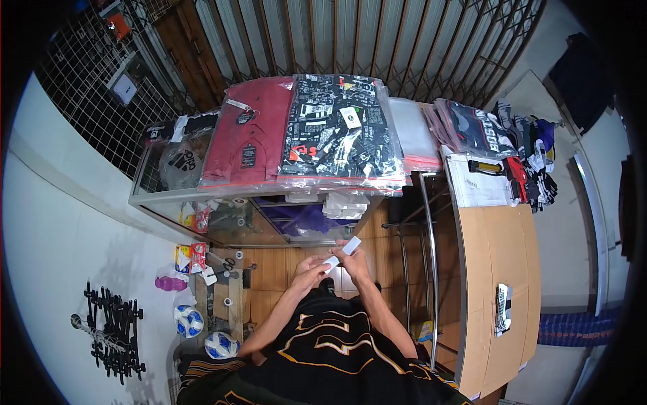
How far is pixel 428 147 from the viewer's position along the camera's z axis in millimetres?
773

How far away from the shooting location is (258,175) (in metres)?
0.48

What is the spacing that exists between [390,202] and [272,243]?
3.176ft

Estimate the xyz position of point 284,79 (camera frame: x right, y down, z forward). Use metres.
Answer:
(-0.113, -0.412, 0.568)

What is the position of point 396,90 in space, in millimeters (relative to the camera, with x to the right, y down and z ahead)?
(714, -1094, 1616)

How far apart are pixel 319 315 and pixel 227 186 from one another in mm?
397

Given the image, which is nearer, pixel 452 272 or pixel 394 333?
pixel 394 333

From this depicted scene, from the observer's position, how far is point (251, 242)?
1513mm

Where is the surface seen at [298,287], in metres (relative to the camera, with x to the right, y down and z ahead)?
(-0.054, 0.206, 0.505)

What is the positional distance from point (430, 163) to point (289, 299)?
2.314 ft

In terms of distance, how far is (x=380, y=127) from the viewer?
0.49 meters

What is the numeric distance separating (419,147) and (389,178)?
1.422ft

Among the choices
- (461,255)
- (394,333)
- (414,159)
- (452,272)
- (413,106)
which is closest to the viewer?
(394,333)

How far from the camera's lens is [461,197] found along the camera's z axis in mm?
610

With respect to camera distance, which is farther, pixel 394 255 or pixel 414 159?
pixel 394 255

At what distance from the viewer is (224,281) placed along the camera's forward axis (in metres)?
1.26

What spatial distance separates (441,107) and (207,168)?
0.91 metres

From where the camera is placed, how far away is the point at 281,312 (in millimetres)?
468

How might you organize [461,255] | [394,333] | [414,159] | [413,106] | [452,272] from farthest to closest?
[452,272] > [413,106] > [414,159] > [461,255] > [394,333]

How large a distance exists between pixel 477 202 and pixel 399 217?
93.9 centimetres

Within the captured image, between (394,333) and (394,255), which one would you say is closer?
(394,333)

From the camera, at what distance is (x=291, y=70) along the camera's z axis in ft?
4.84

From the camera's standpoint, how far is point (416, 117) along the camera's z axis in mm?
854
